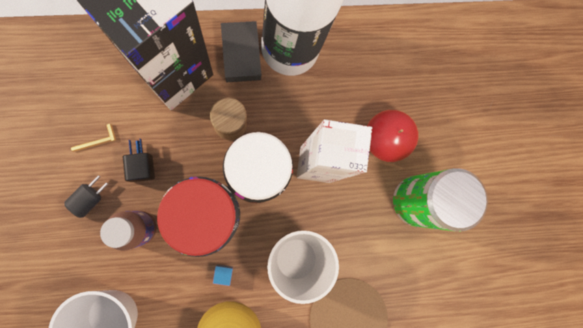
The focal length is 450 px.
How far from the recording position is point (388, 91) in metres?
0.60

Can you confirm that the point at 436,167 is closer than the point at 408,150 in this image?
No

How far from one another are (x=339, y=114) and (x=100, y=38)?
32.0cm

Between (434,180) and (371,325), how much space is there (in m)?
0.21

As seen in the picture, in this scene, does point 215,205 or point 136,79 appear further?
point 136,79

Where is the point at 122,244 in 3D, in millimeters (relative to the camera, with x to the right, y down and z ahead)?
(-171, 81, 458)

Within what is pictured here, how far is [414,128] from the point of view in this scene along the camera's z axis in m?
0.55

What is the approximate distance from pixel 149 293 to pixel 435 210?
0.35m

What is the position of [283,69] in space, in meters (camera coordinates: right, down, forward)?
(-0.010, -0.119, 0.572)

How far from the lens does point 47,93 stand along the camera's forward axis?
56.0cm

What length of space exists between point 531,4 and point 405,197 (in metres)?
0.34

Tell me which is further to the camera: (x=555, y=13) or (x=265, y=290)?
(x=555, y=13)

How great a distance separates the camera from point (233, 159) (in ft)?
1.47

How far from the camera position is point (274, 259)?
53.3cm

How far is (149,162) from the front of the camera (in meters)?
0.54

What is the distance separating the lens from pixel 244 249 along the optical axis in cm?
56.5

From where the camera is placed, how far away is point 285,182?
17.72 inches
